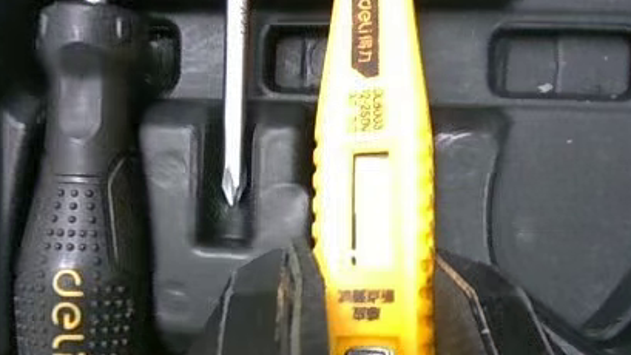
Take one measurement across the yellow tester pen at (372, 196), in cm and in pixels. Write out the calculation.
Real size: about 1.9 cm
Edge pixels: (313, 198), (435, 195)
Apparent size = sqrt((435 - 313)^2 + (198 - 195)^2) = 122 px
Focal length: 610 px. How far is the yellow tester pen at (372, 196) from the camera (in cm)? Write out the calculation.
Distance = focal length * real size / apparent size = 610 * 1.9 / 122 = 9.5 cm
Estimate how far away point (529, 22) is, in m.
0.108
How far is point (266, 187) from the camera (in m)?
0.110
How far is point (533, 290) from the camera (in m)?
0.109
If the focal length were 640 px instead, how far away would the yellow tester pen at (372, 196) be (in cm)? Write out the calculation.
Distance = focal length * real size / apparent size = 640 * 1.9 / 122 = 10.0 cm
